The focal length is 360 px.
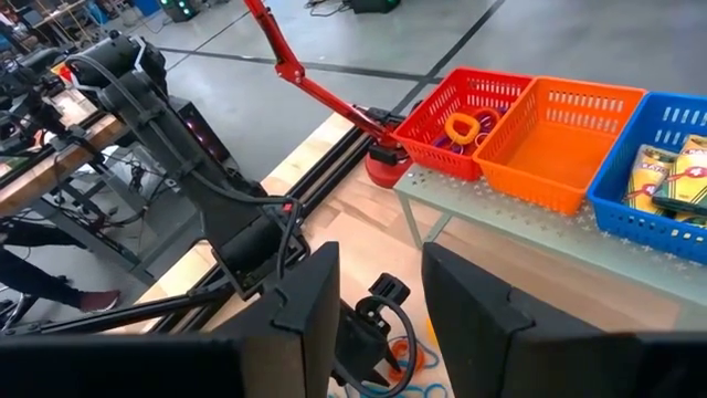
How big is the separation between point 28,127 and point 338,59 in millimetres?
2271

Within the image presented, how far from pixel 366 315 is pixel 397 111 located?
6.711 feet

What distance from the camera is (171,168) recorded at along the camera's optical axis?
0.363m

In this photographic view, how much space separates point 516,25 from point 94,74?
2.808 metres

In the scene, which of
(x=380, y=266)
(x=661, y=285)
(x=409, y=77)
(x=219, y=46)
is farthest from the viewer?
(x=219, y=46)

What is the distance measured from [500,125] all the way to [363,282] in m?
0.316

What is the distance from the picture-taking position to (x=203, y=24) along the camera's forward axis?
546.1 cm

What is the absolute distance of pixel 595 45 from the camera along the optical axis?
2.075 m

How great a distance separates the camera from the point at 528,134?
439mm

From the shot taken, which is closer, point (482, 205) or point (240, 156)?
point (482, 205)

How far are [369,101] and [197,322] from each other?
7.005ft

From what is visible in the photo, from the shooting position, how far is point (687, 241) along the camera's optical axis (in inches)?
10.98

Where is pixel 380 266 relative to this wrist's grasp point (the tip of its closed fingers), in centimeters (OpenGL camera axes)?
(3.5, -9.3, -47.5)

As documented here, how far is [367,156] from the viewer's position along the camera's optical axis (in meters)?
0.732

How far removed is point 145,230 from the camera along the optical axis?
2.066 meters

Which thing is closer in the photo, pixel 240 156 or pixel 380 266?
pixel 380 266

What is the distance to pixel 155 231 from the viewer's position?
2023 millimetres

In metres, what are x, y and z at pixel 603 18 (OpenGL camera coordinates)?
(1.580, 1.131, -2.228)

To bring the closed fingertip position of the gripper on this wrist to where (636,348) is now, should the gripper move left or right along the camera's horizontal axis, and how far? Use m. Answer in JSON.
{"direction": "right", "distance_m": 0.018}

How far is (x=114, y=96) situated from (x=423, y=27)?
10.113 ft

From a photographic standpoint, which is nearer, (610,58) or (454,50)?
(610,58)

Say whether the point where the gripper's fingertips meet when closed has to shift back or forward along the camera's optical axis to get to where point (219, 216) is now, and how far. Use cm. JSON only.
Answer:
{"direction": "forward", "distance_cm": 26.2}

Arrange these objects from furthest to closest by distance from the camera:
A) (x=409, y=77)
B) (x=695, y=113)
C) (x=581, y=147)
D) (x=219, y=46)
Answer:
(x=219, y=46)
(x=409, y=77)
(x=581, y=147)
(x=695, y=113)

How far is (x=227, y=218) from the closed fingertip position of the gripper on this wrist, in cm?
30.0

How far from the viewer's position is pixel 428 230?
0.595m

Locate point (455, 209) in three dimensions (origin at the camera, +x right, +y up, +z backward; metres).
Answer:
(0.120, -0.013, -0.417)

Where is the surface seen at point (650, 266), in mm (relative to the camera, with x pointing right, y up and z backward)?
(256, -59, -304)
